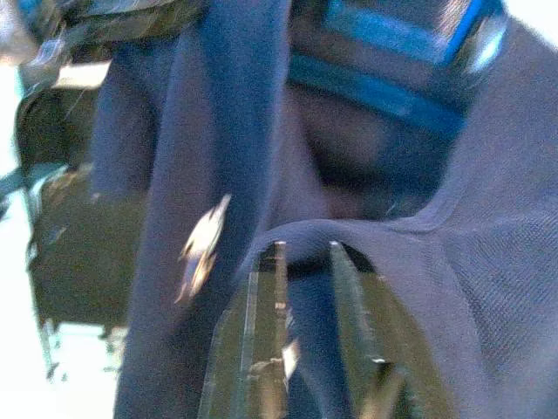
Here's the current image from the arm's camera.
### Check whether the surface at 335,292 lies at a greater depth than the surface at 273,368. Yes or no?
Yes.

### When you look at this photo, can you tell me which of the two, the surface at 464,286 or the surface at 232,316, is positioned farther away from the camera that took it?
The surface at 464,286.

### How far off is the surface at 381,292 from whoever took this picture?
About 7.9 cm.

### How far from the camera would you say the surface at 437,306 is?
About 10.3 cm.

